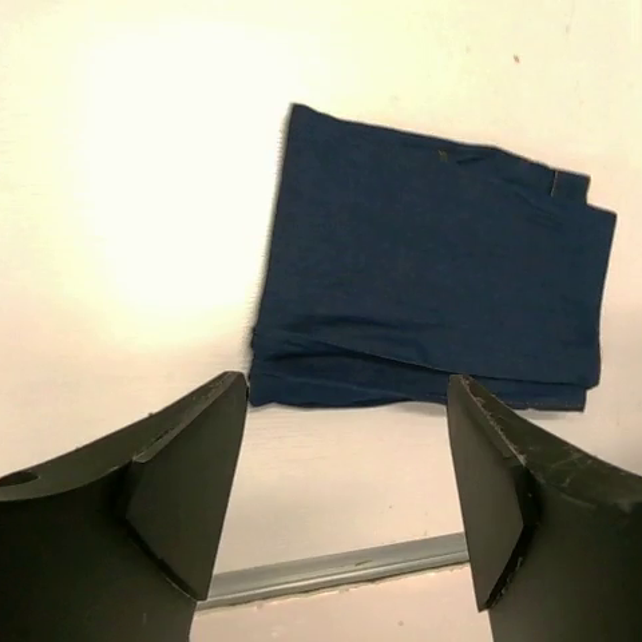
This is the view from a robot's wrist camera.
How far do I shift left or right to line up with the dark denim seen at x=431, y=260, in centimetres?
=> Right by 6.8 cm.
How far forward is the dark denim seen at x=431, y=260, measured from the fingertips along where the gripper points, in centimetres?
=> 28.0 cm.
